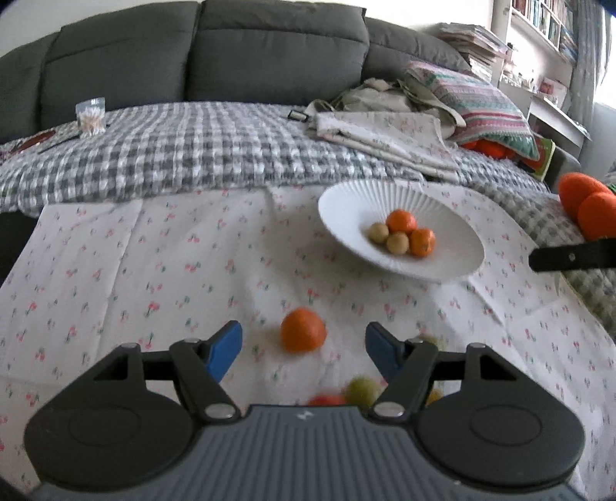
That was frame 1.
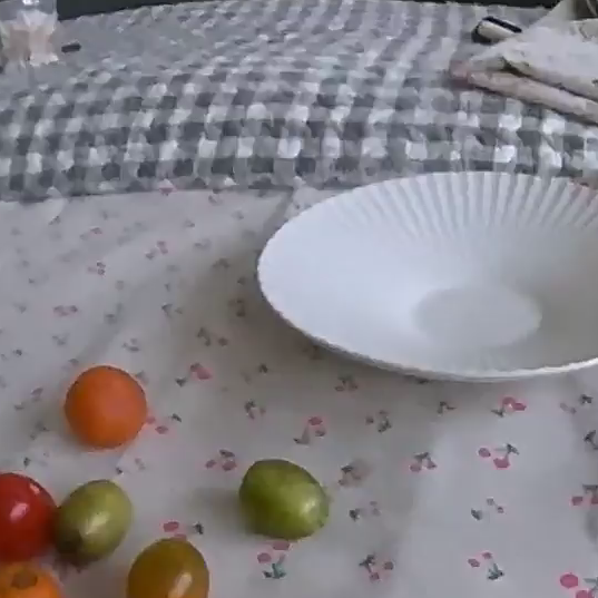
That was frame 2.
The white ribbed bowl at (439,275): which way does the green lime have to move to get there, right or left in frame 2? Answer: Right.
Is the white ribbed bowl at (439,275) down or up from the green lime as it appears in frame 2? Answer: Up.
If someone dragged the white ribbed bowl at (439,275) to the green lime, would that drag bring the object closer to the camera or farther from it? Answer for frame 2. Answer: Closer.
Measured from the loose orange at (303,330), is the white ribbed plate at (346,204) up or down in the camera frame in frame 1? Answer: Up.
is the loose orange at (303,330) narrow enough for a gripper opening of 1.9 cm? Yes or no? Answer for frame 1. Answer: No.
